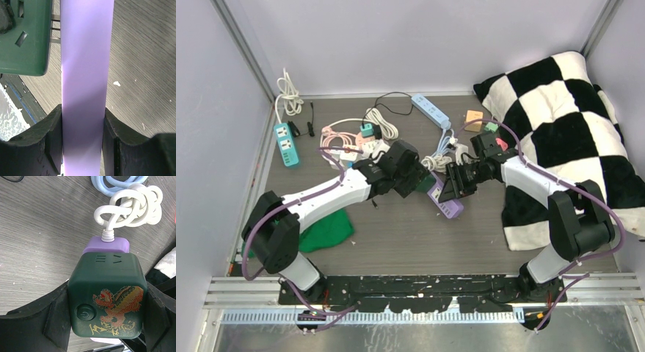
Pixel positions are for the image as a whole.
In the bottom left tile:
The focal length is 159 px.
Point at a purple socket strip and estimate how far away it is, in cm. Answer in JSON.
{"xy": [106, 245], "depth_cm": 17.2}
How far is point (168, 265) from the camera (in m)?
0.410
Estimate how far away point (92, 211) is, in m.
0.242
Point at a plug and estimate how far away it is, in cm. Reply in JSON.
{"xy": [108, 297], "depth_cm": 11.1}
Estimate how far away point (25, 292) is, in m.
0.233
